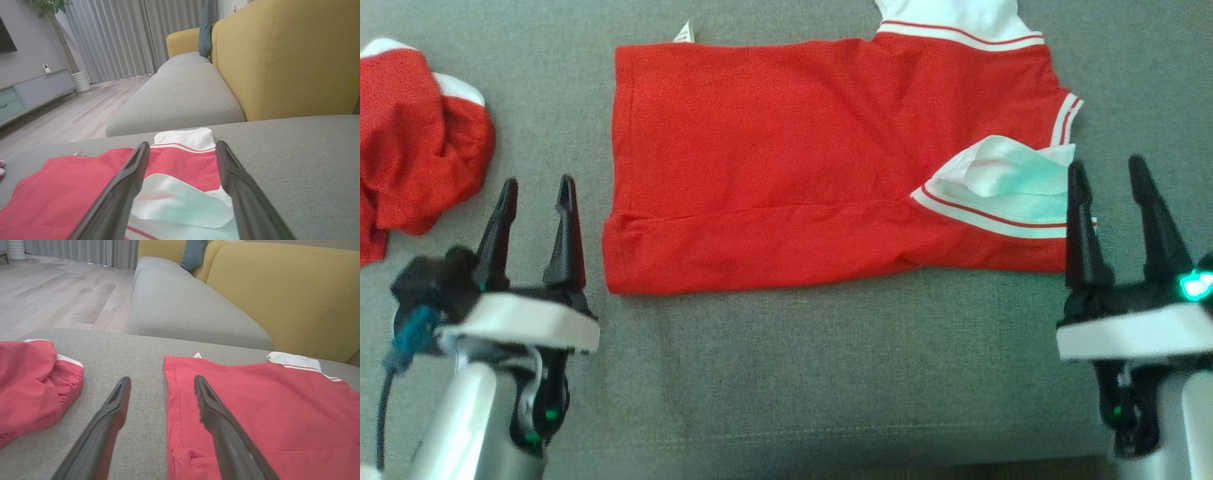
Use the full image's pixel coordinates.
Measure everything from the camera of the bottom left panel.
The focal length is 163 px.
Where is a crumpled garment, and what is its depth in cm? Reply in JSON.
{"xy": [5, 390], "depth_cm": 13.9}
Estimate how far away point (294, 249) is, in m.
0.666
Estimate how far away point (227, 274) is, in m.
1.119
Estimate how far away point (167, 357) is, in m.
0.279
